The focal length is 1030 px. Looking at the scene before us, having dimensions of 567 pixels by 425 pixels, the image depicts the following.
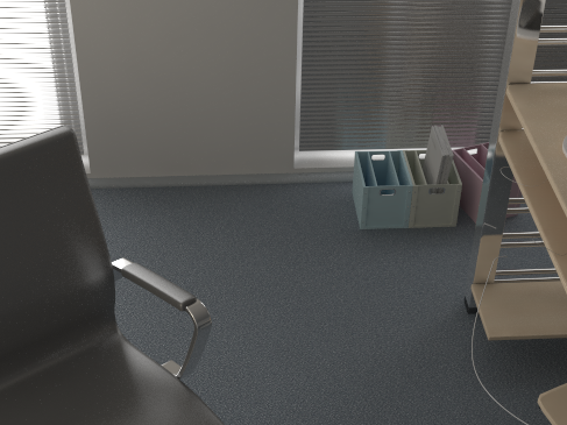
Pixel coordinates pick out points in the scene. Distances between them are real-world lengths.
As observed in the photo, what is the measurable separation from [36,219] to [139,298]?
3.85ft

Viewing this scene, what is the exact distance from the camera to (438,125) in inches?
163

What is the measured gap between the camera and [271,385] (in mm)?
3220

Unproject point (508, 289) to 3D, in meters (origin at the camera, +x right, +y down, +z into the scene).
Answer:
(0.75, 0.26, 3.41)

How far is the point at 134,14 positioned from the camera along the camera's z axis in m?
3.71

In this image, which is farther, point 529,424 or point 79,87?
point 79,87

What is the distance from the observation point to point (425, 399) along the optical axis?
3179 mm

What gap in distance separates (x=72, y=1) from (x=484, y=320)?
1.80 metres

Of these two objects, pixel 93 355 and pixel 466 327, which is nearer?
pixel 93 355

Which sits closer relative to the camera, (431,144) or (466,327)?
(466,327)

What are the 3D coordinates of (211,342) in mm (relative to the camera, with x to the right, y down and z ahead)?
(-236, 428, 3377)

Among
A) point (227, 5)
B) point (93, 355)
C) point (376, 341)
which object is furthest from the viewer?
point (227, 5)

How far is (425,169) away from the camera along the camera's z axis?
398cm

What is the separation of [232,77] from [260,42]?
175mm

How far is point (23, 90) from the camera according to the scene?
12.9 feet

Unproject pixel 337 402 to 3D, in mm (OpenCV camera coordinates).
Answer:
(166, 587, 3167)

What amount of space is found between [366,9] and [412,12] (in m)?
0.18

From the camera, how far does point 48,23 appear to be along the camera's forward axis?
3792 millimetres

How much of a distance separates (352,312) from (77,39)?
1386 millimetres

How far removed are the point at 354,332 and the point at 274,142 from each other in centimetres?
96

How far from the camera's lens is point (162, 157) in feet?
13.3

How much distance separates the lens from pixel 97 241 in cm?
252

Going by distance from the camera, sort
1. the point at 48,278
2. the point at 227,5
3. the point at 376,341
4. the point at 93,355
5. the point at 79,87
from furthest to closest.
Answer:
the point at 79,87
the point at 227,5
the point at 376,341
the point at 93,355
the point at 48,278
